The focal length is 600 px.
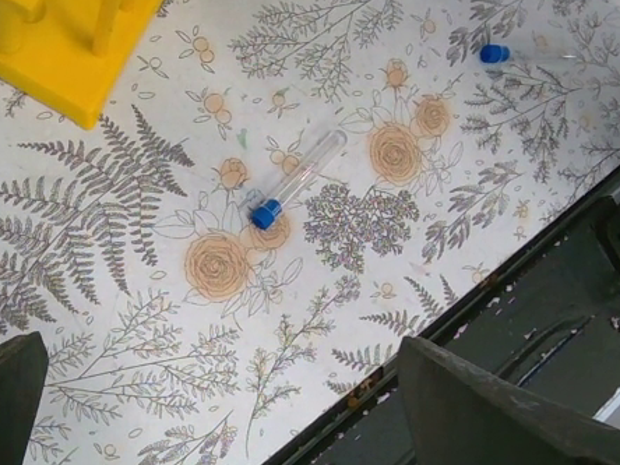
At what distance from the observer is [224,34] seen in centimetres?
37.3

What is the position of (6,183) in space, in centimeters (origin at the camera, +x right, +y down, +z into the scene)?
(-16.3, -2.7, 30.6)

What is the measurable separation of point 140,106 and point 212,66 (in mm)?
53

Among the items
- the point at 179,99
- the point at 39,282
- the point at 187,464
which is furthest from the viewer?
the point at 179,99

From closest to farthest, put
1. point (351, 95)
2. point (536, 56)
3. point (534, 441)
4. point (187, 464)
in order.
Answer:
point (534, 441) < point (187, 464) < point (351, 95) < point (536, 56)

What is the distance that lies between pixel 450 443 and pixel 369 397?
277mm

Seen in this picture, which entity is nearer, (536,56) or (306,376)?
(306,376)

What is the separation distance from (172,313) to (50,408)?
84mm

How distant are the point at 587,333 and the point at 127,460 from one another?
1.118 feet

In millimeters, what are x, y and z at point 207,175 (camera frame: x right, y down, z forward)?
(-62, -34, 357)

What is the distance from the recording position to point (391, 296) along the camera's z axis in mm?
401

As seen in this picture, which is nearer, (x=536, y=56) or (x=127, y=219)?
(x=127, y=219)

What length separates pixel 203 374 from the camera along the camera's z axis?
340 mm

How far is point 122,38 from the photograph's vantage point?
330 mm

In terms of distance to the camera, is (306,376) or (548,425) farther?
(306,376)

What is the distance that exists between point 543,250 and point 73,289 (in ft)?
1.09

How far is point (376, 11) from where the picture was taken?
1.392 feet

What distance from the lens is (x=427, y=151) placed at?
428 millimetres

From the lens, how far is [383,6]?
42.8 cm

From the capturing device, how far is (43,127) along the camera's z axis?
1.046ft

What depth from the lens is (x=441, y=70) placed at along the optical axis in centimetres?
44.2

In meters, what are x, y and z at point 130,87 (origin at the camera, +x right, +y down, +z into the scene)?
(-0.104, -0.084, 0.343)

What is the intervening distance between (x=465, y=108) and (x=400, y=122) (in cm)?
5.6
